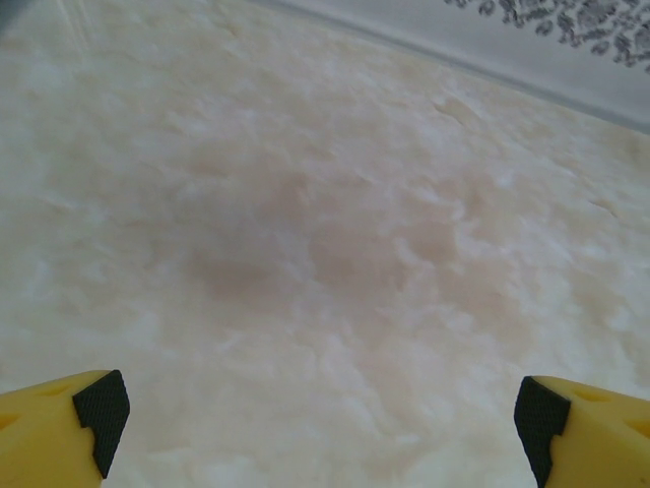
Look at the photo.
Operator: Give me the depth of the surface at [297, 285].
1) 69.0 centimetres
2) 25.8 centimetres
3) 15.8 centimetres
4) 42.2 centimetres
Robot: 2
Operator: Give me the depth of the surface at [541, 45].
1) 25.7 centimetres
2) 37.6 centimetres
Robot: 2
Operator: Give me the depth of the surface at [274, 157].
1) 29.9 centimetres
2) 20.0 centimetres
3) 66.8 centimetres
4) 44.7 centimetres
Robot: 1
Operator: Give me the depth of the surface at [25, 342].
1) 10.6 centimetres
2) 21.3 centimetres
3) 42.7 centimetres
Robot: 2
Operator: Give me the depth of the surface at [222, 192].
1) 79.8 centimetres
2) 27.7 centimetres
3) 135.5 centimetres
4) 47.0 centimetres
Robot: 2
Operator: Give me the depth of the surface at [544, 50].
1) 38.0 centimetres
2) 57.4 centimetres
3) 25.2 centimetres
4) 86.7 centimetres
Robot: 1
